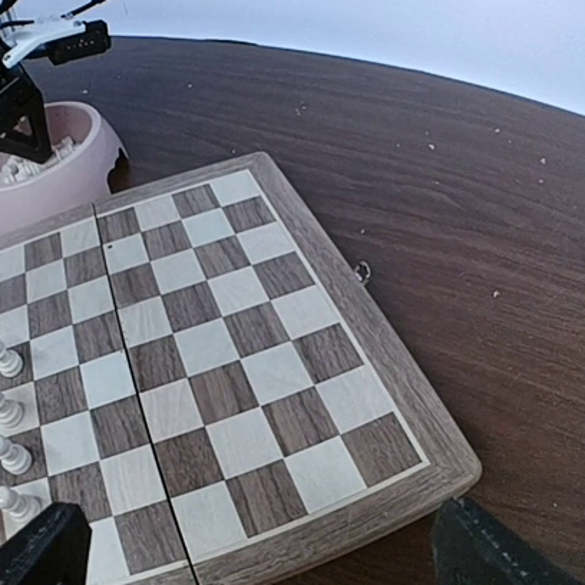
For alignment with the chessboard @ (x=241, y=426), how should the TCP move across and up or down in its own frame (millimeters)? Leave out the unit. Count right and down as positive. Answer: (-8, 76)
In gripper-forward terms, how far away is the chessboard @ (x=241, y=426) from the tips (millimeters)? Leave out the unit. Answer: 121
